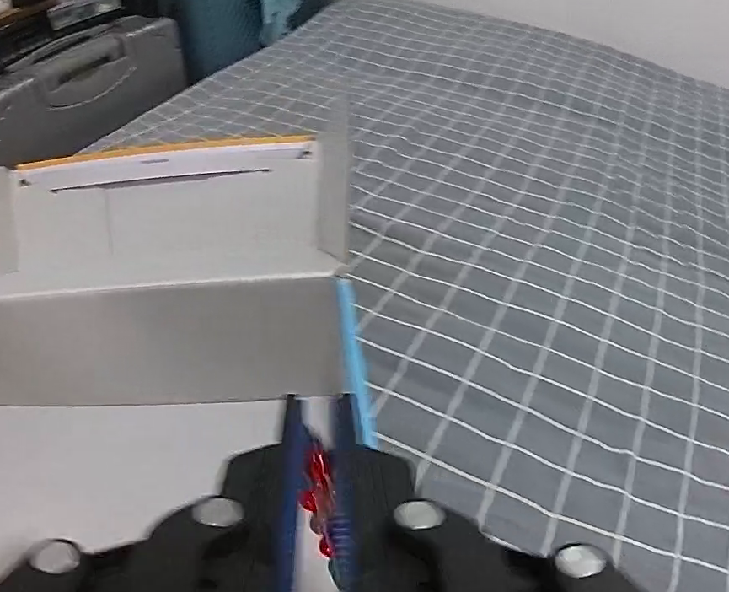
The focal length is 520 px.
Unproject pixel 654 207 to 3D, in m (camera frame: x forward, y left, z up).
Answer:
(0.623, -0.398, 0.117)

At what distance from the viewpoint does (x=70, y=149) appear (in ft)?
2.46

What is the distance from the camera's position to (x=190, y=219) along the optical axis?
51.4cm

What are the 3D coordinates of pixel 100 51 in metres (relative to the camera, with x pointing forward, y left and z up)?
(0.747, 0.453, 0.427)

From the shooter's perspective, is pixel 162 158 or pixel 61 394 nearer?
pixel 61 394

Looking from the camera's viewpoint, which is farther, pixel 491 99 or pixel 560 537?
pixel 491 99

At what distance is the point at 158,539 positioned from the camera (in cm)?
6.6

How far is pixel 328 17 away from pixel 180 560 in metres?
1.24

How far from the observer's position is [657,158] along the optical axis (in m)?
0.72

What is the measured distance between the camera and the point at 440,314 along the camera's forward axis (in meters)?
0.47

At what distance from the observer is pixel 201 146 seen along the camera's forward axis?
0.50 m

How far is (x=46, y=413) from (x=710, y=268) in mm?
716

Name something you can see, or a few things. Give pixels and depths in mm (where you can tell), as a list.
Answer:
- box floor (108, 470): 330 mm
- grey checked bed (605, 259): 541 mm
- multicolour bead bracelet (320, 495)

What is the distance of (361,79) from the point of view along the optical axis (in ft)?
2.97

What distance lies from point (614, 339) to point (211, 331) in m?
0.36

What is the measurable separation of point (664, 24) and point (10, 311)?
3.997 feet

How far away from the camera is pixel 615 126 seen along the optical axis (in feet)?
2.57

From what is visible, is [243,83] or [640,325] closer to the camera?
[640,325]
